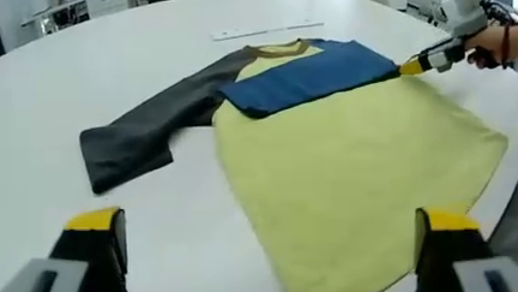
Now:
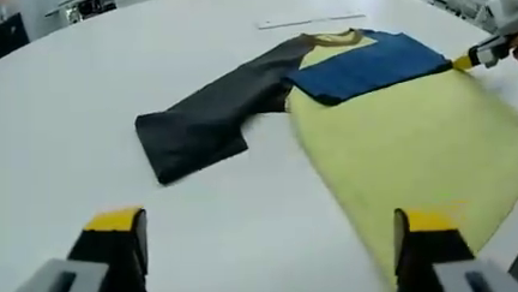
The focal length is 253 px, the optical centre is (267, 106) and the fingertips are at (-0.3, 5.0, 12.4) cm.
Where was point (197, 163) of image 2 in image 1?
[126, 175]
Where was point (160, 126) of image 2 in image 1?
[100, 140]
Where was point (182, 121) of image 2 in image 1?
[120, 135]
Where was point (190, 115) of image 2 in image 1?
[127, 129]
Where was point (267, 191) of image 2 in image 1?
[184, 203]
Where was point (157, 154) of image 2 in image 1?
[94, 166]
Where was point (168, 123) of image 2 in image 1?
[108, 136]
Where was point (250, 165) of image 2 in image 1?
[172, 178]
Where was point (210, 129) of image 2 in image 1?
[142, 142]
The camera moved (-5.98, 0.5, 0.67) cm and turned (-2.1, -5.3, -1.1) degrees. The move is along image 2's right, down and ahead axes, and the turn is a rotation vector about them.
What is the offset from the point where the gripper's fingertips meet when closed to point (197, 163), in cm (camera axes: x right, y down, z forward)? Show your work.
Match in image 1: (126, 175)
Lens distortion: too large to triangulate
Depth ~ 24.6 cm
Right of the camera ~ -7.1 cm
Down from the camera ~ 5.8 cm
From the fingertips = (right, down, depth) - fingertips = (-7.1, 5.8, 24.6) - (-0.3, 5.0, 12.4) = (-6.8, 0.8, 12.2) cm
Is that point where the fingertips would close? no
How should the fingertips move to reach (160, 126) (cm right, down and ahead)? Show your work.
Match in image 1: (100, 140)
Lens distortion: too large to triangulate
Depth ~ 28.0 cm
Right of the camera ~ -12.7 cm
Down from the camera ~ 2.4 cm
From the fingertips = (right, down, depth) - fingertips = (-12.7, 2.4, 28.0) - (-0.3, 5.0, 12.4) = (-12.4, -2.6, 15.6) cm
Is that point where the fingertips would close? no
